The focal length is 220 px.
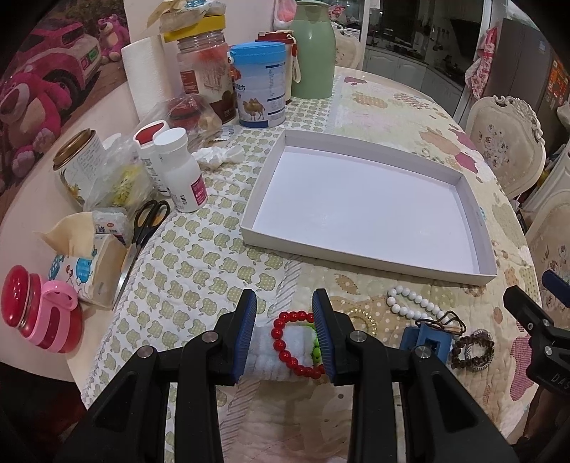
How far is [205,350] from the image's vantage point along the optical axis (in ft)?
0.22

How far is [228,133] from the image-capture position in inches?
15.12

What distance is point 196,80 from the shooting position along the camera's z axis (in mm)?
316

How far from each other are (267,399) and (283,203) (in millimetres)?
226

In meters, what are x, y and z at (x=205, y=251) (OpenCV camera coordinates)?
(-0.092, 0.015, 0.243)

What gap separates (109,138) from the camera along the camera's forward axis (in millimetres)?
260

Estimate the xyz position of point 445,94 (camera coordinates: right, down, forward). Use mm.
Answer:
(1903, -1719, 1645)

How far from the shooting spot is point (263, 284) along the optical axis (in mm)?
224

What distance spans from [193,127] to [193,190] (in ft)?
0.53

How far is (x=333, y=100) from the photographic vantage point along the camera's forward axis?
0.48m

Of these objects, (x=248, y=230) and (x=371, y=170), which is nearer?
(x=248, y=230)

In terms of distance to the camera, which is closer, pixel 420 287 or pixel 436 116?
pixel 420 287

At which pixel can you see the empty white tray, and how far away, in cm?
(367, 210), 27.3 cm

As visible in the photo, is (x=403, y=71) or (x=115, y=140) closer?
(x=115, y=140)

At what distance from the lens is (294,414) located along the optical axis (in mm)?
152

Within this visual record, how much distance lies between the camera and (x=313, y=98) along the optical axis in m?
0.48

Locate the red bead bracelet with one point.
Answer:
(297, 343)

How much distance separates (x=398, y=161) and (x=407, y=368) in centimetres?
34.6

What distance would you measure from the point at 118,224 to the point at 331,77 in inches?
22.82
